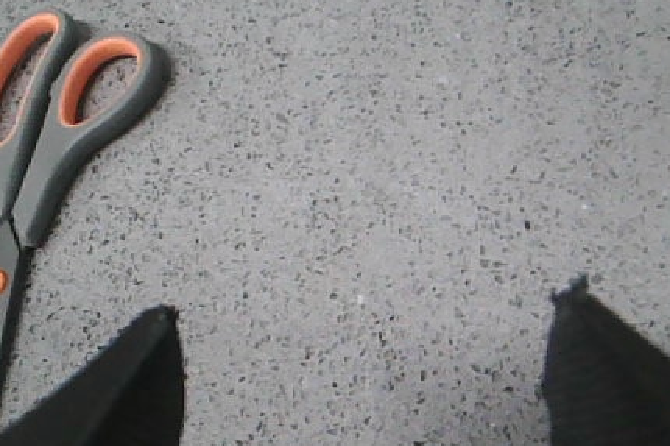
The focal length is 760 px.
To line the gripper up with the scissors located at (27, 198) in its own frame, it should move 12.4 centimetres left and 4.6 centimetres down.
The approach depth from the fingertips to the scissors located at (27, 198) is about 16.2 centimetres.
